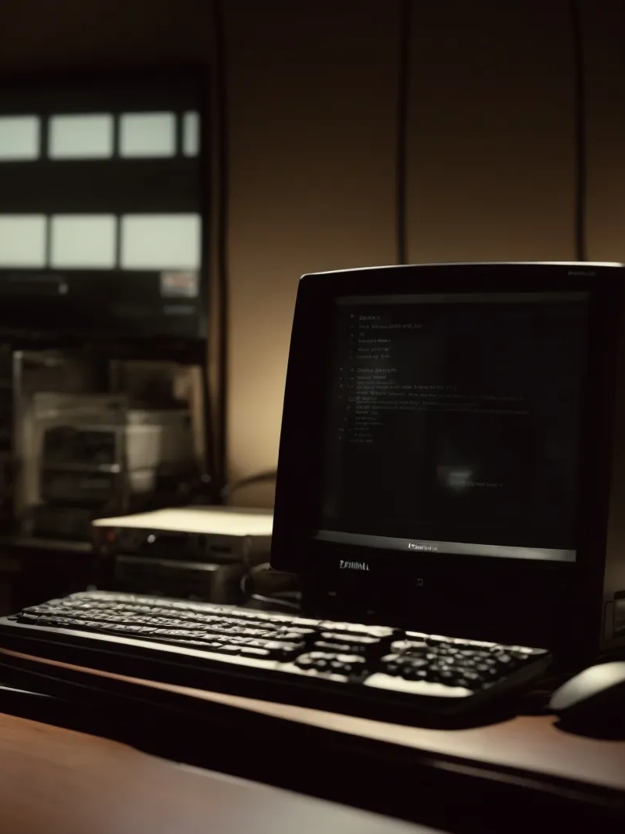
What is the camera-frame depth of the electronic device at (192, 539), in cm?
173.3
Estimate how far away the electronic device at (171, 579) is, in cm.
170.2
